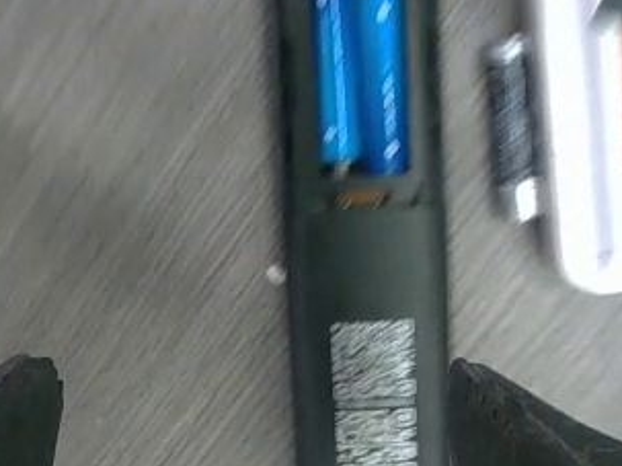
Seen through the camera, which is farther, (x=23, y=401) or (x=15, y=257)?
(x=15, y=257)

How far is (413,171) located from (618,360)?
75mm

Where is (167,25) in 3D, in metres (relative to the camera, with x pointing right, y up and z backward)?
(-0.035, 0.050, -0.197)

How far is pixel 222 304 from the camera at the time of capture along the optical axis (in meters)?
0.206

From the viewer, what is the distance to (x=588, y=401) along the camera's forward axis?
0.209 meters

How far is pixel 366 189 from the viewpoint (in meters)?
0.189

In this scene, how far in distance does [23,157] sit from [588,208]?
0.447ft

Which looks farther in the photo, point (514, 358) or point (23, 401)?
point (514, 358)

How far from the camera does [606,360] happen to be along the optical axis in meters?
0.208

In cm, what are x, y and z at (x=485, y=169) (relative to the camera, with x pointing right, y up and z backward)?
(4.3, 1.5, -20.1)

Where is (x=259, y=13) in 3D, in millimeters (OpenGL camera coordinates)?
(-13, 53, -197)

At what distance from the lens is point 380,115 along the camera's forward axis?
0.615 ft

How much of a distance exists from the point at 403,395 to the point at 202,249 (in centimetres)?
6.2

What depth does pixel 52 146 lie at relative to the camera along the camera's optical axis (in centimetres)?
20.1

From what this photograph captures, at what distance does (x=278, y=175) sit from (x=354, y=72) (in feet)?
0.105

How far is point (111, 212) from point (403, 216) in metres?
0.073

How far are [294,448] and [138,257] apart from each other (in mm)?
65

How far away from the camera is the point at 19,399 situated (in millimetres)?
122

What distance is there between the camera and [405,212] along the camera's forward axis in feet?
0.621

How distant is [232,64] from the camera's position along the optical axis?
0.650 feet
